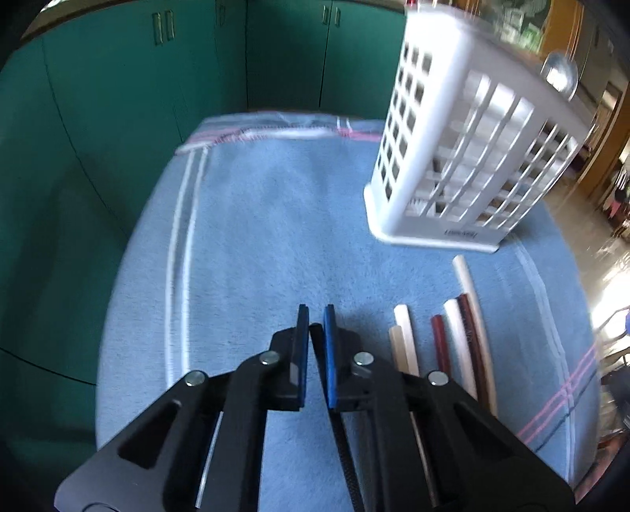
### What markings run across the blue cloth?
The blue cloth has thin white and pink stripes near its edges.

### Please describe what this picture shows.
A dark two-fingered gripper reaches over a round surface covered with a blue cloth, where several thin sticks lie near a white basket, with green cabinets behind.

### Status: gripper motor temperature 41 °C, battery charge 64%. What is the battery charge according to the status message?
The battery charge is 64%.

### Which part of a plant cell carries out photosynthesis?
The chloroplast

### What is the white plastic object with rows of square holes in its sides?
It is a perforated basket, like the kind used to hold utensils.

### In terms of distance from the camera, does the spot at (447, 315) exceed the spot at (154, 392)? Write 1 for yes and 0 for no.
1

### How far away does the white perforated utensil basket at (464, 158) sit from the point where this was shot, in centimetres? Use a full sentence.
The distance from the camera to the white perforated utensil basket at (464, 158) is 10.8 cm.

